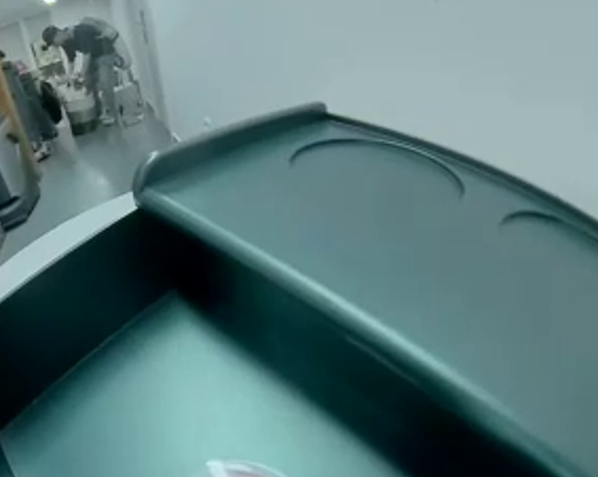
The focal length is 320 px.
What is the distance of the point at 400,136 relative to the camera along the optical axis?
0.19 meters

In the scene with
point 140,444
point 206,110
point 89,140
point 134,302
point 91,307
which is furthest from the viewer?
point 89,140

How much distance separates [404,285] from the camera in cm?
9.1

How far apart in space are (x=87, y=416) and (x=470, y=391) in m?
0.15

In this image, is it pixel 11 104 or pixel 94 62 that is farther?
pixel 94 62

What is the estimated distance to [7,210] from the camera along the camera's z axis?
1.55 meters

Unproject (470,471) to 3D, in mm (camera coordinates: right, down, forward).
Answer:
(54, 63, 73)

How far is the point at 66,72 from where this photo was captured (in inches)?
115.03

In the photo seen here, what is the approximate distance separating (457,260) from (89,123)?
4.06 m

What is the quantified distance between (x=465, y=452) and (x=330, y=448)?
0.179ft

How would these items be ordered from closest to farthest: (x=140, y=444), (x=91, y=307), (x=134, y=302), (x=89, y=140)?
(x=140, y=444) → (x=91, y=307) → (x=134, y=302) → (x=89, y=140)

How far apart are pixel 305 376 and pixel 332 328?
0.161 feet

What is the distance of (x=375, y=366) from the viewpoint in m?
0.08

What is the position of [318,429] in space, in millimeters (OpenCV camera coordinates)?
(10, 74, 111)

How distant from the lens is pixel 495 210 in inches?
5.25

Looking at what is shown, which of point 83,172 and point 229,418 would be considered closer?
point 229,418

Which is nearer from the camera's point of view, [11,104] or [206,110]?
[206,110]

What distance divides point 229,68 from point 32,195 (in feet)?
5.66

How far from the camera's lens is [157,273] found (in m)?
0.15

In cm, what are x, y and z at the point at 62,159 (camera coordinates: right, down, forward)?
(-209.8, -86.4, 254.7)

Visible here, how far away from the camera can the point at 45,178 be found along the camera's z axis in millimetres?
2226

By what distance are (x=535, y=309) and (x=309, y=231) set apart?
75 millimetres

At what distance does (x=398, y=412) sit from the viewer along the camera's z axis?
8.6 cm
